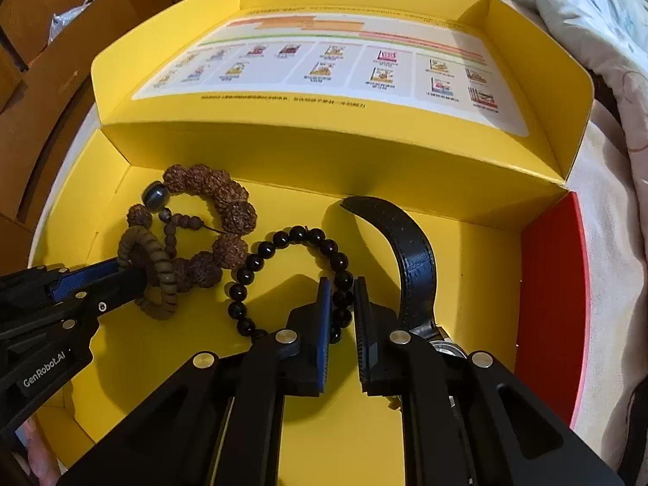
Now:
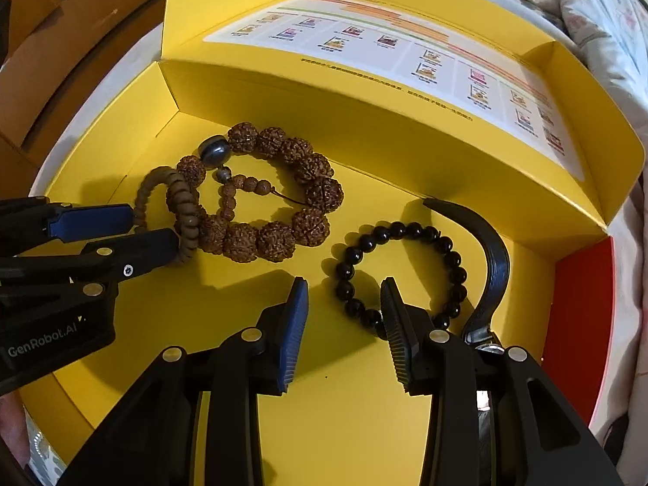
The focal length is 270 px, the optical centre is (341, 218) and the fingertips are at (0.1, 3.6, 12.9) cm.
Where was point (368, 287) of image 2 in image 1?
[286, 297]
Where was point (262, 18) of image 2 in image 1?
[181, 61]
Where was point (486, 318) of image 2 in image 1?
[424, 314]
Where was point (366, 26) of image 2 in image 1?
[272, 41]
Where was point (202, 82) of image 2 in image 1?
[136, 138]
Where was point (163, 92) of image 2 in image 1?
[112, 152]
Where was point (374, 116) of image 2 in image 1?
[262, 134]
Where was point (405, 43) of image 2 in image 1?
[308, 46]
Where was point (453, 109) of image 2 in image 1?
[343, 101]
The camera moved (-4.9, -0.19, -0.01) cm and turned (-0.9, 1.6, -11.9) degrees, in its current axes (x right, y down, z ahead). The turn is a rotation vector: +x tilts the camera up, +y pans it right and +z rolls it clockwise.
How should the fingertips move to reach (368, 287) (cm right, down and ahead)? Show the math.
In image 1: (286, 297)
Lens distortion: small
Corrected for the turn = (286, 297) rotated by (0.9, -1.6, 11.9) degrees = (264, 279)
Parallax in x = 264 - 368 = -104 px
Pixels from centre = 264 - 341 = -77 px
Depth = (focal length * move right - pixels from centre * move ahead) / parallax = (270 * (-4.9) - (-77) * (-0.01)) / (-104) = (-1323 - 0.77) / (-104) = -1323.77 / (-104) = 12.7 cm
Right of the camera = (x - centre x) * depth / focal length = (368 - 341) * 12.7 / 270 = 1.3 cm
Down from the camera = (y - centre y) * depth / focal length = (287 - 218) * 12.7 / 270 = 3.2 cm
From the fingertips = (right, down, depth) - fingertips = (1.3, 3.2, 12.7) - (0.1, 3.6, 12.9) = (1.2, -0.4, -0.2) cm
Is that point where the fingertips would close? yes
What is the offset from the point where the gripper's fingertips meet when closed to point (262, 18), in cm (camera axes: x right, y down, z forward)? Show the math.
In image 1: (181, 61)
Lens distortion: too large to triangulate
Depth by eye: about 17.3 cm
Right of the camera: about -6.6 cm
Down from the camera: about -16.8 cm
From the fingertips = (right, down, depth) - fingertips = (-6.6, -16.8, 17.3) - (0.1, 3.6, 12.9) = (-6.7, -20.4, 4.4) cm
Is that point where the fingertips would close? no
